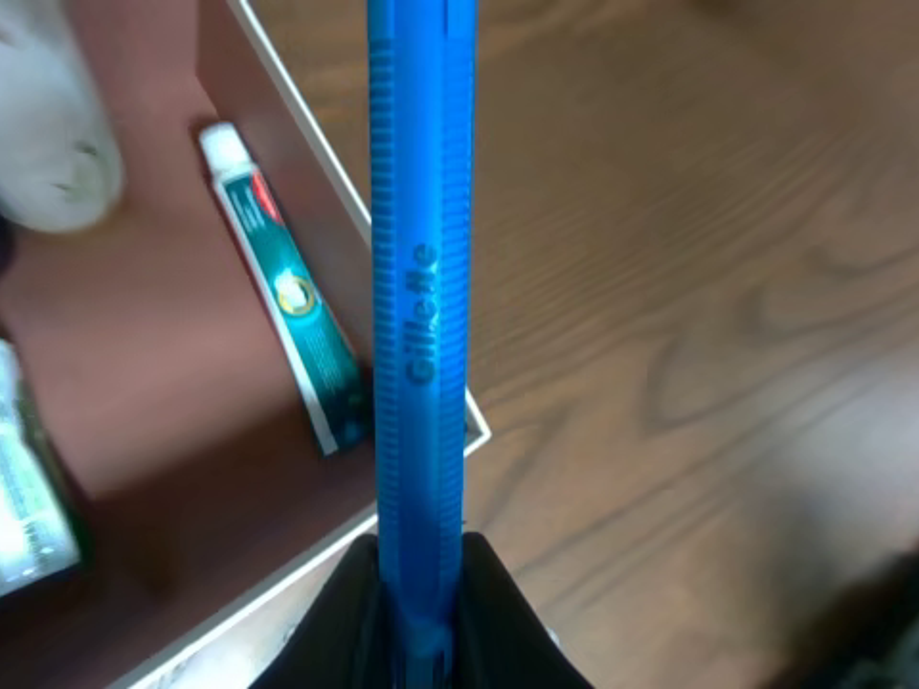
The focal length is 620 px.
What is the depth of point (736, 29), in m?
0.393
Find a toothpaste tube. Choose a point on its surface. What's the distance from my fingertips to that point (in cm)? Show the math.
Where the fingertips would meet: pixel (400, 565), depth ≈ 9.5 cm
Toothpaste tube: pixel (322, 364), depth ≈ 26.8 cm
Ahead = object depth - fingertip depth = 26.8 - 9.5 = 17.3 cm
Right of the fingertips ≈ -3.5 cm
Down from the fingertips ≈ -2.6 cm
Straight-line distance = √(ahead² + right² + down²) = √(17.3² + (-3.5)² + (-2.6)²) = 17.8 cm
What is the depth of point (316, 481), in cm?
27.1
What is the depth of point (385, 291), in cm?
6.6
